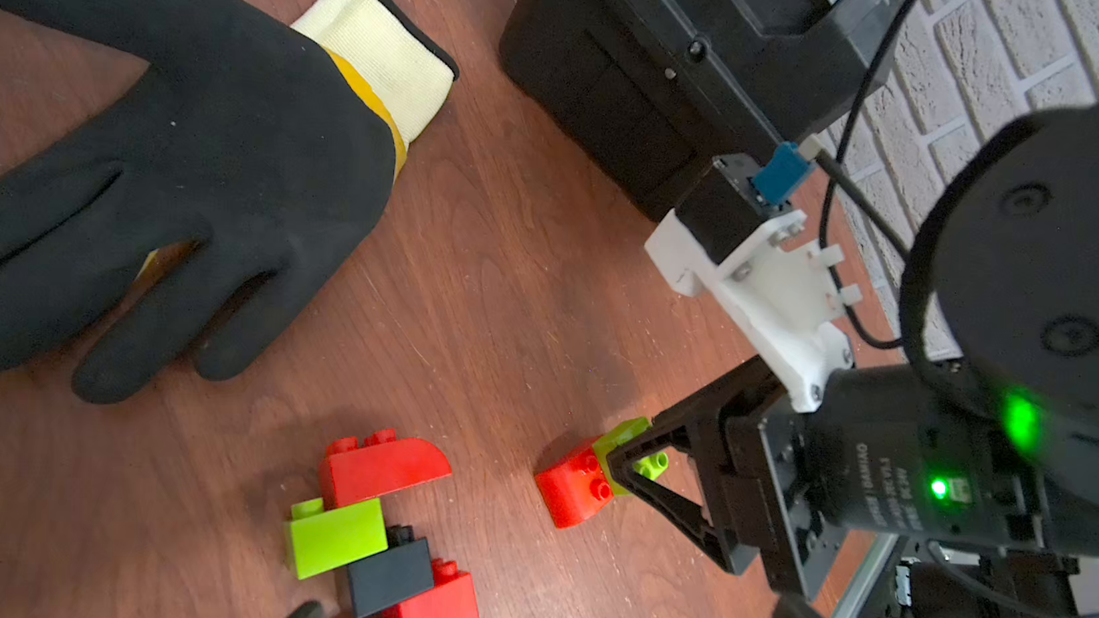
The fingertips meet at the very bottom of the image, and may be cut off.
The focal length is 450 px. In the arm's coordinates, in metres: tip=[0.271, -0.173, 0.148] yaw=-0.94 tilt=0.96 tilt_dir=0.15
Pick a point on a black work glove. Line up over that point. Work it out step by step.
Black work glove: pixel (199, 151)
Going straight down, the gripper lands at: (406, 573)
Error right in the picture ≈ -0.100 m
Error up in the picture ≈ 0.156 m
Picture right, in the arm's axes = (cos(yaw), sin(yaw)) = (cos(-0.94), sin(-0.94)) = (0.590, -0.808)
Picture up, in the arm's axes = (-sin(yaw), cos(yaw)) = (0.808, 0.590)
Move = error right * picture right + error up * picture up = -0.100 * (0.590, -0.808) + 0.156 * (0.808, 0.590) = (0.067, 0.173) m
New position = tip + move = (0.271, -0.173) + (0.067, 0.173) = (0.338, 0.000) m
Length of the move = sqrt(0.067^2 + 0.173^2) = 0.186 m
Lined up already (within 0.02 m)? 0.186 >= 0.02, so no
